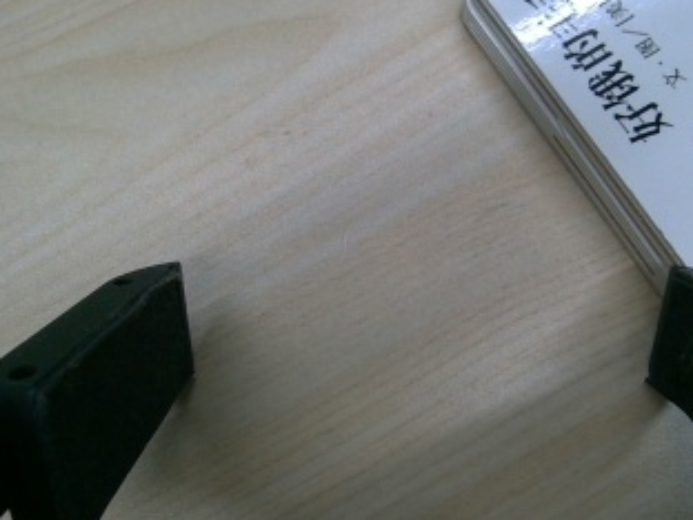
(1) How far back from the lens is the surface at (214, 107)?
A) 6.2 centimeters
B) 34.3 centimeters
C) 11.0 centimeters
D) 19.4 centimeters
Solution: C
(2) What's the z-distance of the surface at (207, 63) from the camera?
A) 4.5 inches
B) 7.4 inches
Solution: A
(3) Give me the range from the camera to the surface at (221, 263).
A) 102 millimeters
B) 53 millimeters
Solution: A
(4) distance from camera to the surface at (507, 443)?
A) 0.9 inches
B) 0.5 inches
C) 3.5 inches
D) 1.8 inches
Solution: C
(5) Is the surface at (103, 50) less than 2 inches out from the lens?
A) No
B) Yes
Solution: A
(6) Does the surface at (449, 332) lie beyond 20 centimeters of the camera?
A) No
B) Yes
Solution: A
